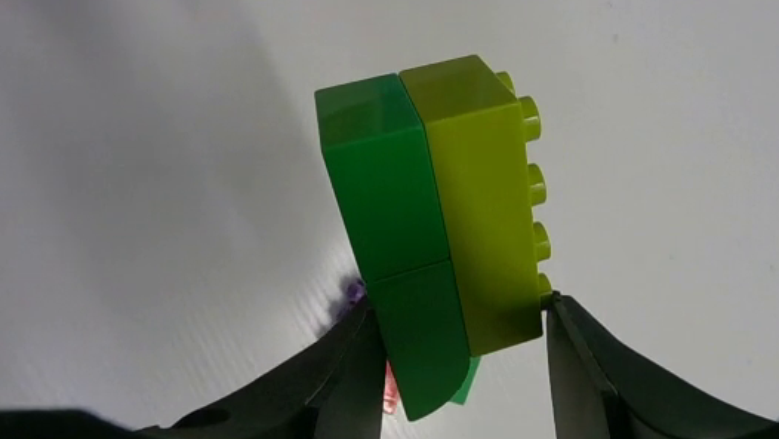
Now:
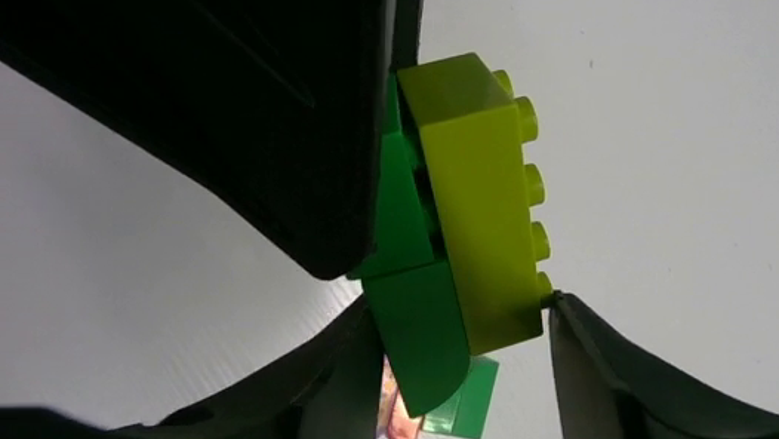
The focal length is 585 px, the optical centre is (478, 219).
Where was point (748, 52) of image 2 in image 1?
[773, 47]
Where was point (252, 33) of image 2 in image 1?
moved
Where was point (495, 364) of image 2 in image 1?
hidden
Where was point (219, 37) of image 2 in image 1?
moved
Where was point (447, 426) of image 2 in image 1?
hidden
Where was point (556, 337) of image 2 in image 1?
on the gripper
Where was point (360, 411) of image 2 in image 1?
on the gripper
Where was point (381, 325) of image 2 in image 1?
on the gripper
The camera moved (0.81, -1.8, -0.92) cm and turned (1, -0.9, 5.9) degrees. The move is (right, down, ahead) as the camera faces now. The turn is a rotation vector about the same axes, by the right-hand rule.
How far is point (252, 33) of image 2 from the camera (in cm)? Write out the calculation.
Match in image 1: it moved, so can't triangulate
Depth ≈ 8.2 cm
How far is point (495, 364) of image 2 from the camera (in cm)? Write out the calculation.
Match in image 1: hidden, so can't triangulate
Depth ≈ 35.2 cm
